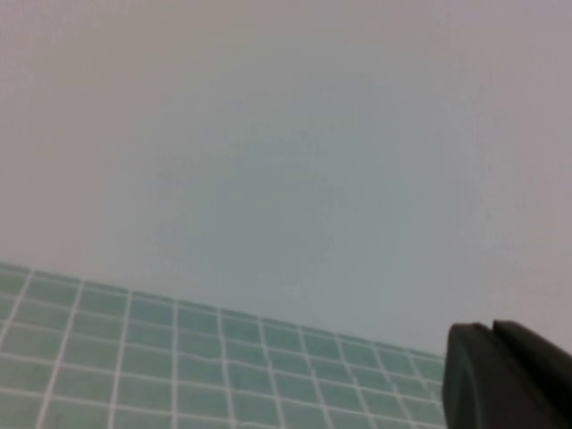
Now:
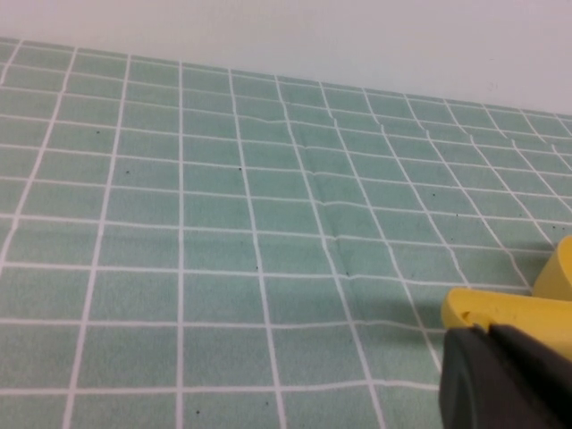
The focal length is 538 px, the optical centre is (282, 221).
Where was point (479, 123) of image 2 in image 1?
[403, 370]
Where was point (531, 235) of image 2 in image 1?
out of view
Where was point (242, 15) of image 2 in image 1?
[194, 256]
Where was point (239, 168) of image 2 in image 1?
[170, 415]
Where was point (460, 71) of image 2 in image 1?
[387, 317]
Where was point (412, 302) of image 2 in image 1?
out of view
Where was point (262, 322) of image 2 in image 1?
out of view
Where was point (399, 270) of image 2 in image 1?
out of view
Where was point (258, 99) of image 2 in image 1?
[199, 334]
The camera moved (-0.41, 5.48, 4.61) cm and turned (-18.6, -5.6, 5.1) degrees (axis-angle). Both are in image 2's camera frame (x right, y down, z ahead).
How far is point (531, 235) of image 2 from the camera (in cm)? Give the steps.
Same point in image 1: out of view, so can't triangulate
Depth ≈ 42.4 cm
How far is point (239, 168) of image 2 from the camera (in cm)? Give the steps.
Same point in image 1: (170, 415)
Lens distortion: small
With the camera's turn undone = (170, 415) rotated by (18.6, 5.6, -5.1) degrees = (238, 237)
Disparity in y = 237 - 168 = 69 px
Pixels from centre = 237 - 221 = 16 px
Depth = (focal length * move down - pixels from centre * move ahead) / disparity = (538 * 5.48 - 16 * 4.61) / 69 = (2948.24 - 73.76) / 69 = 2874.48 / 69 = 41.7 cm
